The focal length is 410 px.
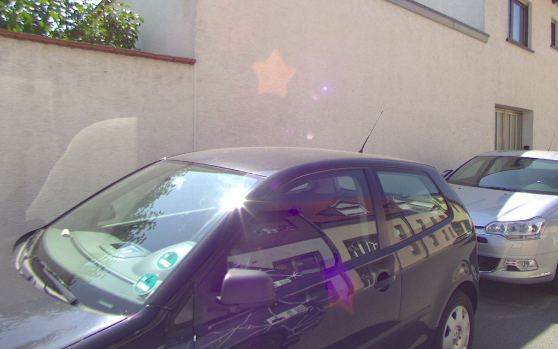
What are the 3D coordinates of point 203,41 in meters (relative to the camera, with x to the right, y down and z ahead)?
(-0.85, -1.43, 4.48)

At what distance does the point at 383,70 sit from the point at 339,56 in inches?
42.0

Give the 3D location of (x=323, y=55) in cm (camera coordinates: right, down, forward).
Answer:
(63, -162, 573)

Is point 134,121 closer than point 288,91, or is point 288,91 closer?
point 134,121

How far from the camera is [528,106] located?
11052 millimetres

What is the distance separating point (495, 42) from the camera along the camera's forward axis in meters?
9.48

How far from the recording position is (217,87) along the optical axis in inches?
183

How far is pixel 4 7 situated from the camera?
3287 mm

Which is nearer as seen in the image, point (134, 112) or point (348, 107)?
point (134, 112)

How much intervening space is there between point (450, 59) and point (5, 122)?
7.63 meters

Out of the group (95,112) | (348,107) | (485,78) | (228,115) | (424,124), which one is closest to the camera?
(95,112)

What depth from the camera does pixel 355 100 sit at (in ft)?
20.5

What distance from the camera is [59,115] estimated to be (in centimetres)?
356

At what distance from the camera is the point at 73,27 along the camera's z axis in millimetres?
4330

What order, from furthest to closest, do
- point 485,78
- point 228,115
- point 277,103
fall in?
1. point 485,78
2. point 277,103
3. point 228,115

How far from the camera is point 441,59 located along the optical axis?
7.84 m

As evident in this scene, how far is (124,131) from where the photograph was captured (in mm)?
3968

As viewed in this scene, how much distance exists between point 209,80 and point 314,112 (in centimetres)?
171

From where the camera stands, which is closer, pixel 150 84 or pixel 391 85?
pixel 150 84

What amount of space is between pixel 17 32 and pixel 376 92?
4.93m

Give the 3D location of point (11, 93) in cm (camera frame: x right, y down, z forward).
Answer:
(-222, -65, 334)

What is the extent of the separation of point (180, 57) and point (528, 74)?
1033 centimetres

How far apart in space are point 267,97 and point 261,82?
198 millimetres
